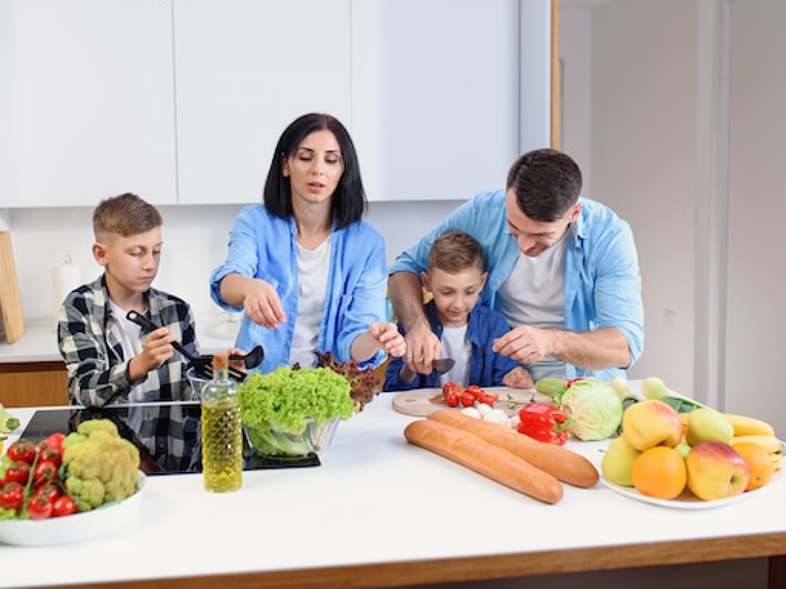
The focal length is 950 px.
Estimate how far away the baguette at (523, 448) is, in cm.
173.3
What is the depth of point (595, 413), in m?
1.949
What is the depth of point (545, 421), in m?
1.916
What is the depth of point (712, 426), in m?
1.647
